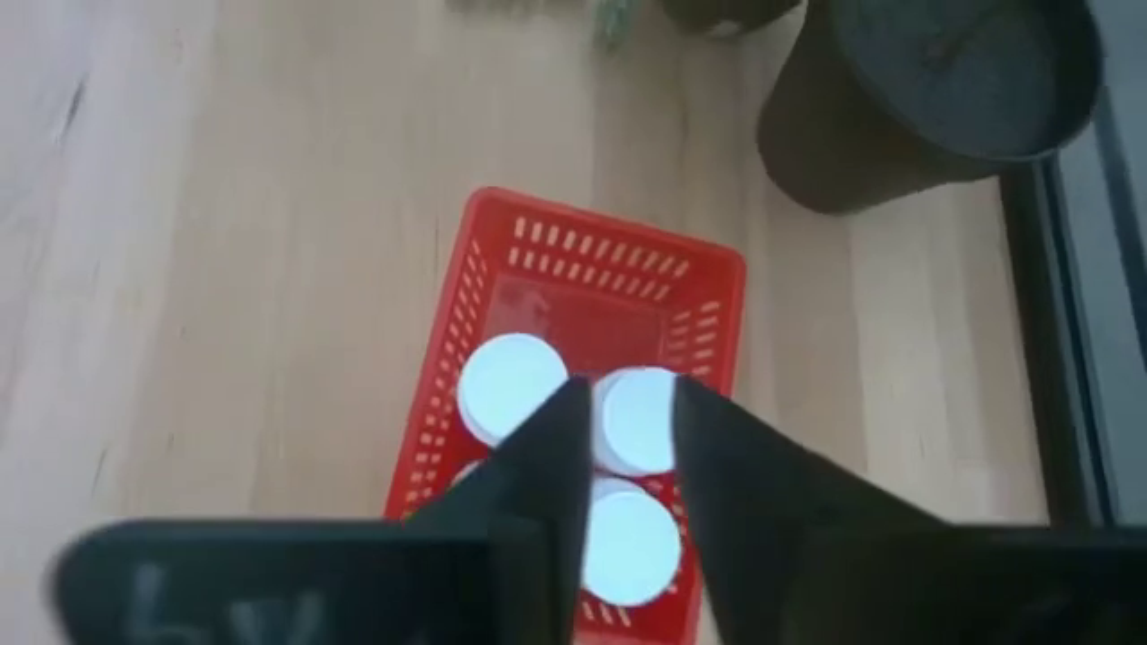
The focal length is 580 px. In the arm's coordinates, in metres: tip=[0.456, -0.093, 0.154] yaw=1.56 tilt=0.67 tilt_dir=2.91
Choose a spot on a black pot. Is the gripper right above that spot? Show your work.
Black pot: pixel (938, 90)
Where the gripper would land: (535, 464)
Error right in the image ~ 0.150 m
Error up in the image ~ 0.143 m
Image right, in the arm's axes = (cos(yaw), sin(yaw)) = (cos(1.56), sin(1.56)) = (0.011, 1.000)
Image up, in the arm's axes = (-sin(yaw), cos(yaw)) = (-1.000, 0.011)
Move = error right * image right + error up * image up = 0.150 * (0.011, 1.000) + 0.143 * (-1.000, 0.011) = (-0.141, 0.152) m
Goal = tip + move = (0.456, -0.093) + (-0.141, 0.152) = (0.315, 0.059) m
Length of the move = sqrt((-0.141)**2 + 0.152**2) = 0.207 m
Lined up (within 0.02 m)? 0.207 >= 0.02, so no
